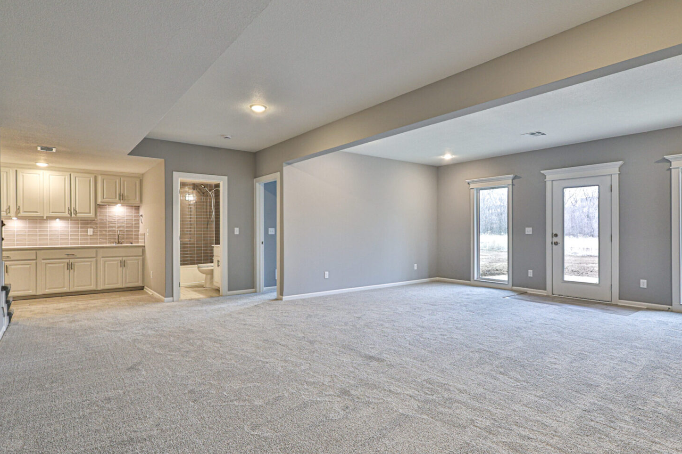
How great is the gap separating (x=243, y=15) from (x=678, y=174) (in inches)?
231

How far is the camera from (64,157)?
603 centimetres

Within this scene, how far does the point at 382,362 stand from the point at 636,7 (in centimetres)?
297

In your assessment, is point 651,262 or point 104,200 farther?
point 104,200

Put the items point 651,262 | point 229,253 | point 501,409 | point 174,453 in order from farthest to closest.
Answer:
point 229,253
point 651,262
point 501,409
point 174,453

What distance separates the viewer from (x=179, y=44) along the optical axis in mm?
2456

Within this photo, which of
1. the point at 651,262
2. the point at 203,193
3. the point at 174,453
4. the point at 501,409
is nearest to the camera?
the point at 174,453

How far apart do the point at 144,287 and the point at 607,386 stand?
735 centimetres

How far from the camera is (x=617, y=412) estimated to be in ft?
7.61

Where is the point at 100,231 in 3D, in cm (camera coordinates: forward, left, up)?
(766, 451, -10)

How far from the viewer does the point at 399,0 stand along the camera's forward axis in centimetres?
237

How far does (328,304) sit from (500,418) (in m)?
3.79

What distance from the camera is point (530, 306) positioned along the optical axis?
5.55m

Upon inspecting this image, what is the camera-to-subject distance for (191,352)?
360 cm

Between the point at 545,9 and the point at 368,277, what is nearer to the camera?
the point at 545,9

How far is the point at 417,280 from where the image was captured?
8.15 meters

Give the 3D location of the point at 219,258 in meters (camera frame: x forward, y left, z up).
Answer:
(7.24, 2.18, -0.58)

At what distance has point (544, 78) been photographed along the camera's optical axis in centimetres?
276

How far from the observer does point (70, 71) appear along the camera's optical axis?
2923 millimetres

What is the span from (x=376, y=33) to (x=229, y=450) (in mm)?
2700

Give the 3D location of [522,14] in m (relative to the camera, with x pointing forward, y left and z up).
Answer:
(2.48, -1.15, 1.34)

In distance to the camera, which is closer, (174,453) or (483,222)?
(174,453)

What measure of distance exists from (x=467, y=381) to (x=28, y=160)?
703cm
